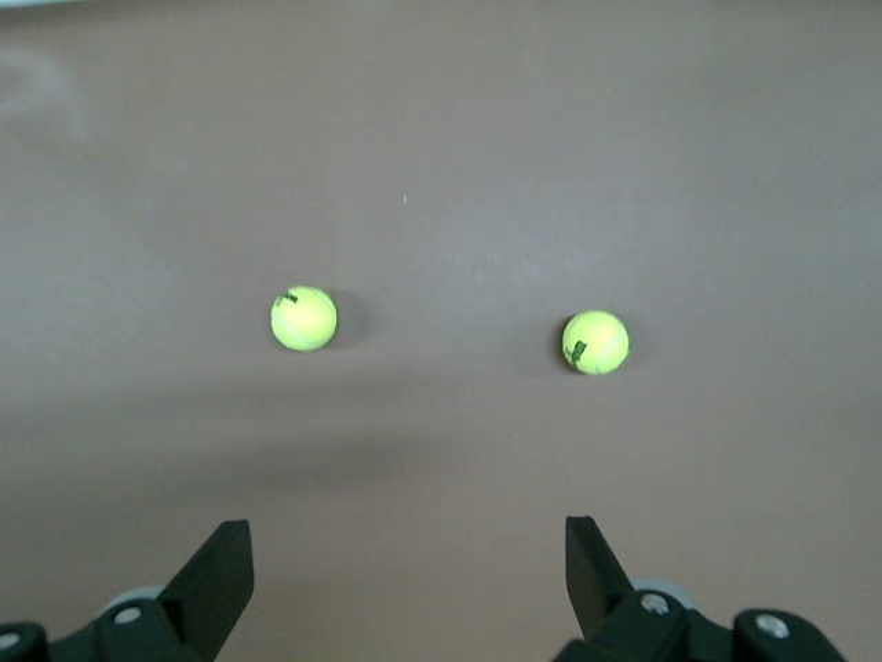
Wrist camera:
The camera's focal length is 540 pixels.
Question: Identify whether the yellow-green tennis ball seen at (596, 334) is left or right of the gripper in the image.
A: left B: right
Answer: B

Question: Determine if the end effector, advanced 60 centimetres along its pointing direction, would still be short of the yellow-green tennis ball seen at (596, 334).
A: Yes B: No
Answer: B

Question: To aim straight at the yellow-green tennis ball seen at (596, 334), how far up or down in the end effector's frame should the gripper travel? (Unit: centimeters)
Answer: Up: 1.4 centimetres.

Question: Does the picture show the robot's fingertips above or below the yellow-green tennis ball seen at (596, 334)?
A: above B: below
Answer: B

